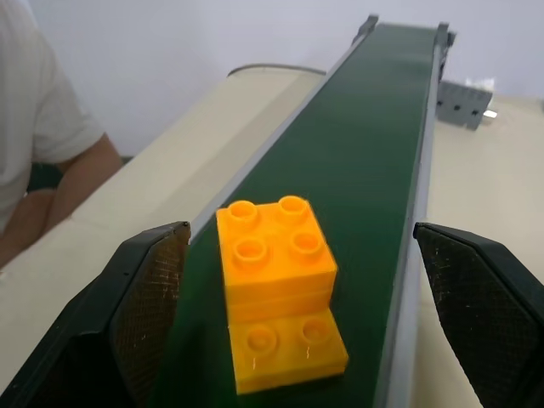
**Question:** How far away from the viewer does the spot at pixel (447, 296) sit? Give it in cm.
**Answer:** 8.4 cm, roughly.

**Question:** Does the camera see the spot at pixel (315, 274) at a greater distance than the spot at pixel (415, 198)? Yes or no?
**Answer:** no

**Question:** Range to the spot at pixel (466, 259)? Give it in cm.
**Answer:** Around 7.6 cm.

